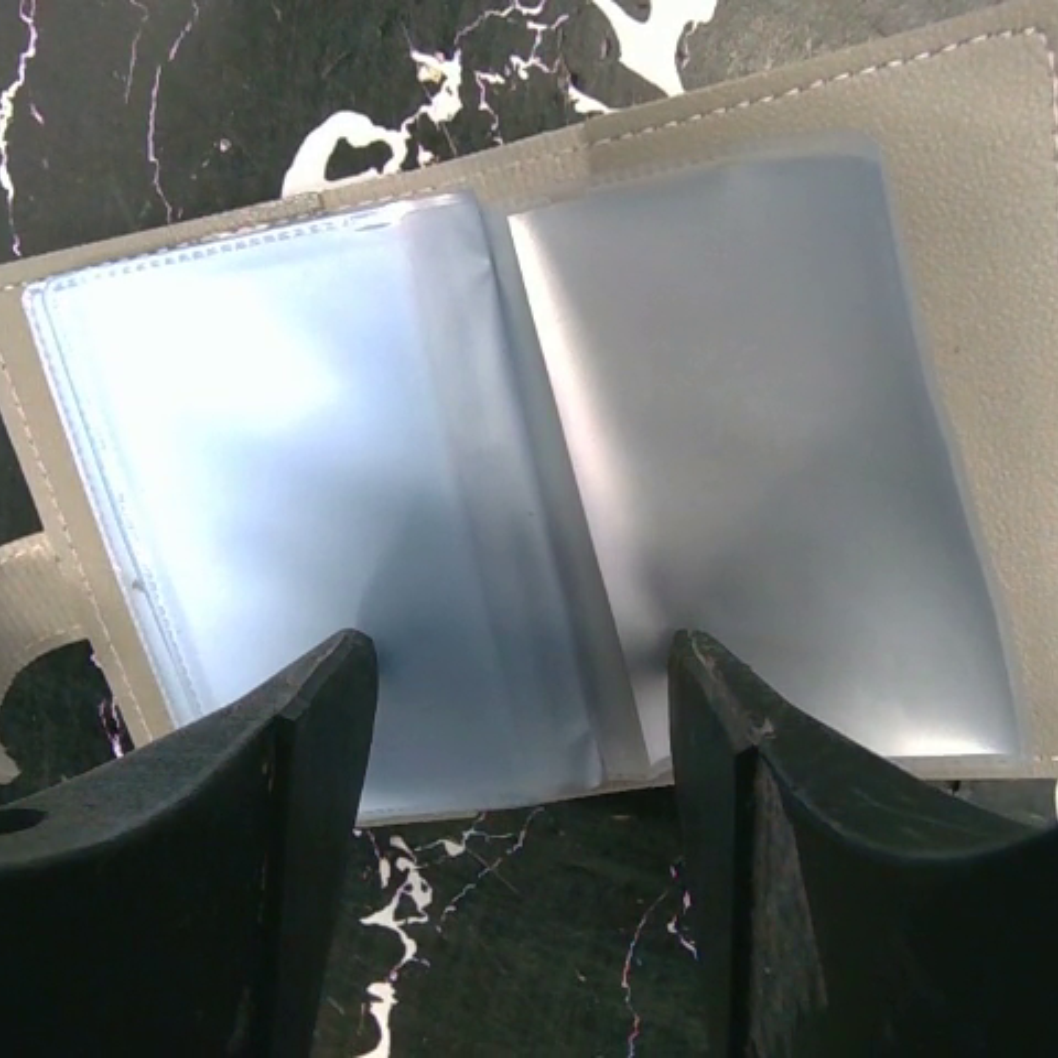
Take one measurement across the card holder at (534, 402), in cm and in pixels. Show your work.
True size ≈ 10.1 cm
Opposite edges: (463, 159), (507, 805)
Size in the image = √((507 − 463)² + (805 − 159)²) = 647 px
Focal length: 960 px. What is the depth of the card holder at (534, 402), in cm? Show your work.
Distance from the camera = focal length × true size ÷ size in the image = 960 × 10.1 ÷ 647 = 15.0 cm
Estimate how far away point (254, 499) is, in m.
0.145
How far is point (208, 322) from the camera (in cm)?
13.7
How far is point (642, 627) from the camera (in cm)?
14.7
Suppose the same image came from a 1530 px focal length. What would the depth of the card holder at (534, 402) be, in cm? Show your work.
Distance from the camera = focal length × true size ÷ size in the image = 1530 × 10.1 ÷ 647 = 23.9 cm
